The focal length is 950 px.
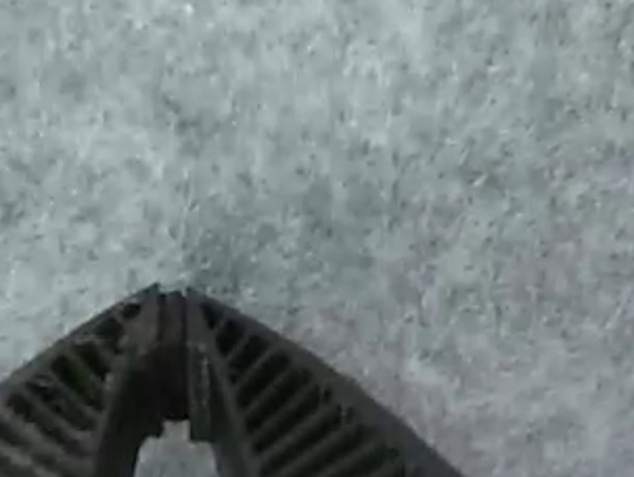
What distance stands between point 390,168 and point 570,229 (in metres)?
0.027

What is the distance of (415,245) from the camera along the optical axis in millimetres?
137

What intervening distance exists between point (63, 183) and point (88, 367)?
0.030 metres

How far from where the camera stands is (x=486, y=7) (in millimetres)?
133

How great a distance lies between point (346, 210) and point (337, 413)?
0.119 ft

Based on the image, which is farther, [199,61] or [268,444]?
[199,61]

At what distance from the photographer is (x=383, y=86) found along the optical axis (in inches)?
5.25

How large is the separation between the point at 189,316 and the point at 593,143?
62mm

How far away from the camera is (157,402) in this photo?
0.394ft

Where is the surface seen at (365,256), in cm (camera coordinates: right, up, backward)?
(0.7, -0.3, -13.7)

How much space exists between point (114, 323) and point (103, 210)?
2.1cm

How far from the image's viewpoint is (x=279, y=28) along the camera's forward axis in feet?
0.430

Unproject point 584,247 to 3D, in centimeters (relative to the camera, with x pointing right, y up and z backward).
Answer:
(3.8, -0.1, -13.9)

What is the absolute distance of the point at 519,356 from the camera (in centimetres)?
14.0

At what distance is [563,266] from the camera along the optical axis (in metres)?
0.139

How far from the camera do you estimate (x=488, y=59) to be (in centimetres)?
13.4

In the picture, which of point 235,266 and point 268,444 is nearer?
point 268,444

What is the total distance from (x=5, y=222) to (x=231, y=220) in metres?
0.032

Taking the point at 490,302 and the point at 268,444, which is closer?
the point at 268,444

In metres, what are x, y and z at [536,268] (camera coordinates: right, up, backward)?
(0.031, -0.004, -0.139)

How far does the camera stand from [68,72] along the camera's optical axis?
13.0 centimetres
